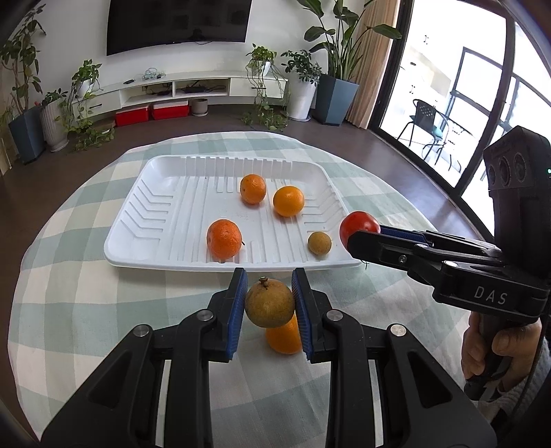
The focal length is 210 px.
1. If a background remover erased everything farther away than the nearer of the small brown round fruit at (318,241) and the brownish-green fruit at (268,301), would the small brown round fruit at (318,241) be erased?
yes
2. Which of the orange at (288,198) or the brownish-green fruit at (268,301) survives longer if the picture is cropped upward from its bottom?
the orange
